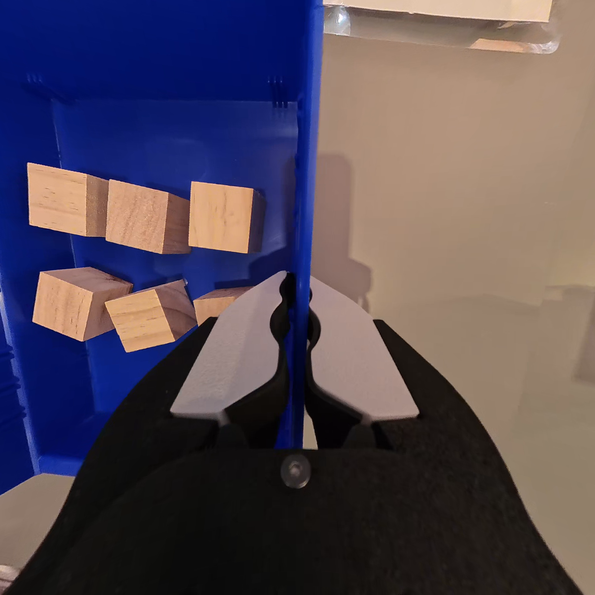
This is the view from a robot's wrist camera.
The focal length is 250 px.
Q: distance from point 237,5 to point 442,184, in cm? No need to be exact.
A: 15 cm
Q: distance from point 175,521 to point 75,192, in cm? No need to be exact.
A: 19 cm
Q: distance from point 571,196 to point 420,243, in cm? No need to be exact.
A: 11 cm
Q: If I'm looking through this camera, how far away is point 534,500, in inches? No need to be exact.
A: 10 in
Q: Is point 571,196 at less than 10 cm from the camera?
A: Nope
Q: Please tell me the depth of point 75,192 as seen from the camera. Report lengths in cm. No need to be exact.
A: 16 cm
